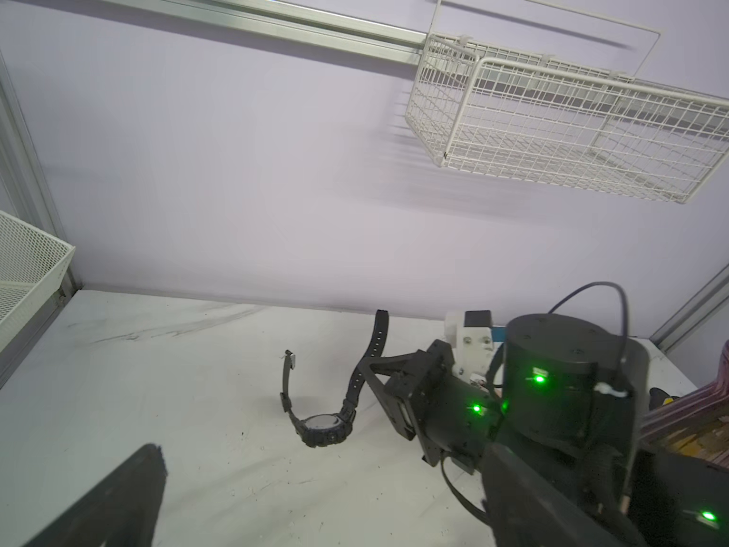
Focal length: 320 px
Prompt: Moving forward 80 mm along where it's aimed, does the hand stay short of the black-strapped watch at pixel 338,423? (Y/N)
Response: Y

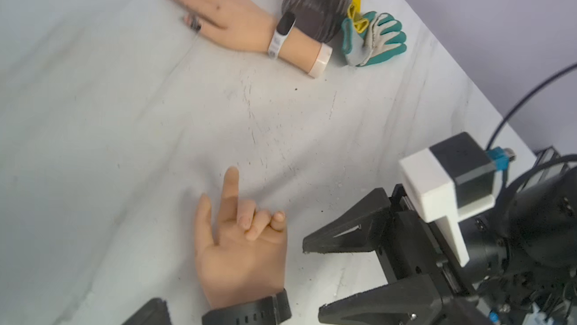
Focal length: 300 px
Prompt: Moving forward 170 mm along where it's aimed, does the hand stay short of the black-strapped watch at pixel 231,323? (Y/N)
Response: N

